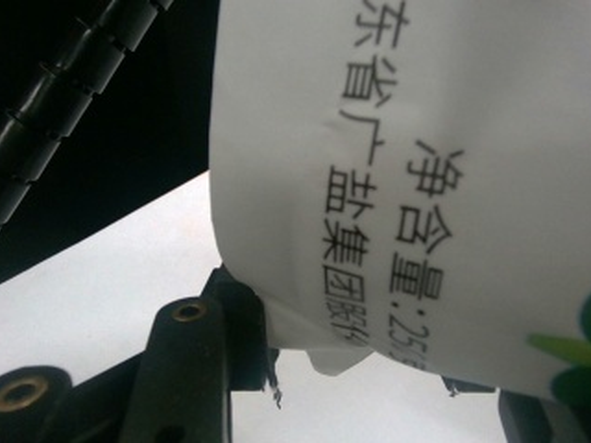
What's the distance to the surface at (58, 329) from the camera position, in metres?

roughly 0.290 m

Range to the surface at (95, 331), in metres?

roughly 0.283 m

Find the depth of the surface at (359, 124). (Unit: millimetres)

roughly 56 mm

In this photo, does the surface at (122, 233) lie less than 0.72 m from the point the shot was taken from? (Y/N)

Y

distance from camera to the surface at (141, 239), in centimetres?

roughly 38.9 cm

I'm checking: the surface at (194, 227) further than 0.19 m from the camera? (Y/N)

Y

